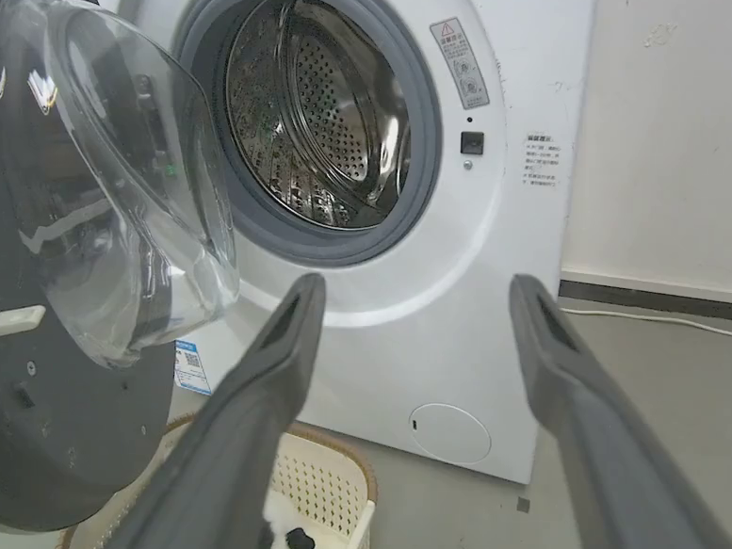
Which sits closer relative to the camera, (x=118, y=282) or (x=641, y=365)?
(x=118, y=282)

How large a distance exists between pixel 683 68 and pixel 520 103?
57.5 cm

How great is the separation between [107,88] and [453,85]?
278mm

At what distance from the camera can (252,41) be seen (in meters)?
0.61

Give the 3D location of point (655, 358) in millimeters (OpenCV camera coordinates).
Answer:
(548, 159, 835)

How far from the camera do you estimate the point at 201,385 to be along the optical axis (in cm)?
80.3

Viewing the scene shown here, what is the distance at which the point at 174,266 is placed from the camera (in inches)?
13.71

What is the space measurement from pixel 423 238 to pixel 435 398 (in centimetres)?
21.9

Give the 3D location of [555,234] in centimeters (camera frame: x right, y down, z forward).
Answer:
(18.0, -3.8, 42.5)

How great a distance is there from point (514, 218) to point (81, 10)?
37.3 cm

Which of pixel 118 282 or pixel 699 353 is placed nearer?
pixel 118 282

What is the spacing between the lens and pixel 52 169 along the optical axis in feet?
0.90

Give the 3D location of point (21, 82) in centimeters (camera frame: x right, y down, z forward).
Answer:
(-19.1, -10.7, 26.4)

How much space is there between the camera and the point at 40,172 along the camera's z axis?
0.27 m

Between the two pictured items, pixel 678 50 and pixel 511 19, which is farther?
pixel 678 50

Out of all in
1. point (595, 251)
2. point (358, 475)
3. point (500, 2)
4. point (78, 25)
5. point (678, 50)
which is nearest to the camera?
point (78, 25)

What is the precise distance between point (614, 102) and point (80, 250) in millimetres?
865

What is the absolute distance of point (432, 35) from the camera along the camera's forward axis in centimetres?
40.7

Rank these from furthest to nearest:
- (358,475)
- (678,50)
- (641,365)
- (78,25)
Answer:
(641,365) → (678,50) → (358,475) → (78,25)

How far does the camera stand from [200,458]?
0.235 feet

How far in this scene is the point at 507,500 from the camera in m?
0.63

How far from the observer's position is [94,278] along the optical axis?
306 mm

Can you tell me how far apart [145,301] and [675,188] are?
907mm
